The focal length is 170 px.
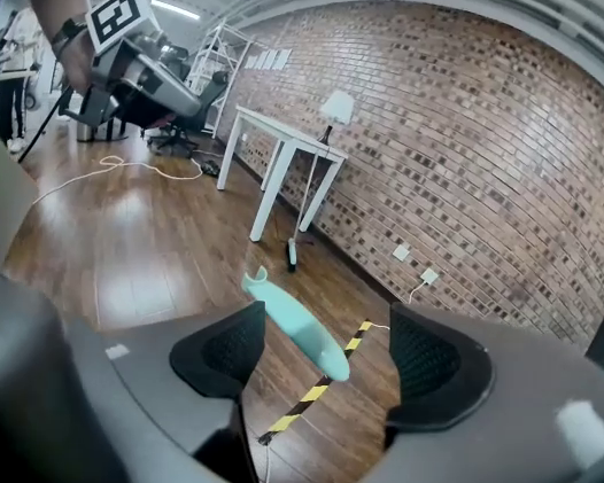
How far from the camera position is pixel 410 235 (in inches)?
41.75

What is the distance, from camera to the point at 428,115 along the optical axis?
30.96 inches

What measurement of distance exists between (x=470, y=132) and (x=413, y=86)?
0.515 metres

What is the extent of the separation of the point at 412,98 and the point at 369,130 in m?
0.400

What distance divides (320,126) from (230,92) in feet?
7.801

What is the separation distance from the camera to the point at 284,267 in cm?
115.8

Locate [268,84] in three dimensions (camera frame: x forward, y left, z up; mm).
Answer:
(1711, 495, 1975)

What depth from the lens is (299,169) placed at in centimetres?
160.4

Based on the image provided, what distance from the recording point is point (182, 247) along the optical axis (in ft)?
3.079

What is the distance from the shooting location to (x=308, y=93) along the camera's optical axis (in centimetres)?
136.4

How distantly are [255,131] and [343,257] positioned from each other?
1.911 m

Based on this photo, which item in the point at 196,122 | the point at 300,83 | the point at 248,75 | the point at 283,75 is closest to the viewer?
the point at 300,83

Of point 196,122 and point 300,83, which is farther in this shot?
point 196,122

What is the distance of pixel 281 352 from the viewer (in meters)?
0.729

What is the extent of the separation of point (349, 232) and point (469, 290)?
3.216 feet

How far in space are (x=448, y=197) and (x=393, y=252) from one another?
0.538m

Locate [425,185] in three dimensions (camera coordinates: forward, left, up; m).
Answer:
(0.927, -0.799, 0.355)

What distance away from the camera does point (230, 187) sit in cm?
171.1

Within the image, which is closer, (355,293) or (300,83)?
(355,293)

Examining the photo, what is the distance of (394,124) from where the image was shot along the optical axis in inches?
37.59

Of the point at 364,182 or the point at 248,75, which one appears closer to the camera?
the point at 364,182

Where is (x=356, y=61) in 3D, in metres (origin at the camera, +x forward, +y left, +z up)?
(0.979, -0.421, 1.526)

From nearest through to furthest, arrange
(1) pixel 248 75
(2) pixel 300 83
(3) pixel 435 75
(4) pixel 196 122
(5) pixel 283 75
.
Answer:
(3) pixel 435 75 < (2) pixel 300 83 < (5) pixel 283 75 < (4) pixel 196 122 < (1) pixel 248 75
